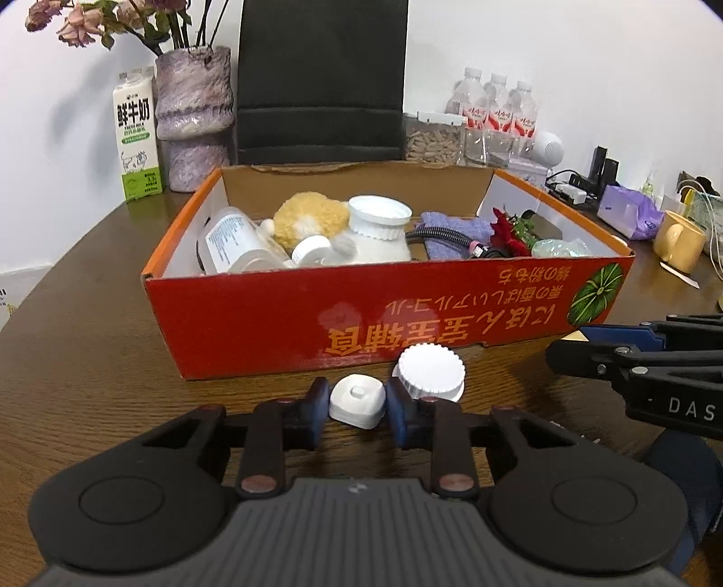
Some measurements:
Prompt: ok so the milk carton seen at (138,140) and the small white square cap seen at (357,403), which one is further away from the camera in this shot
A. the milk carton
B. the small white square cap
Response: A. the milk carton

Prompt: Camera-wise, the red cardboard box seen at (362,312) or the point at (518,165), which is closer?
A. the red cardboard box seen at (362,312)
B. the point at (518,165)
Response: A. the red cardboard box seen at (362,312)

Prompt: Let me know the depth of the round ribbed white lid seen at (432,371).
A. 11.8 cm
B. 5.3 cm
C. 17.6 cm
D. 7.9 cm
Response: C. 17.6 cm

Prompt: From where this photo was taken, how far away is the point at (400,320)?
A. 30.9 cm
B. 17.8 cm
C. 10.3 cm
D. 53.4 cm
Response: B. 17.8 cm

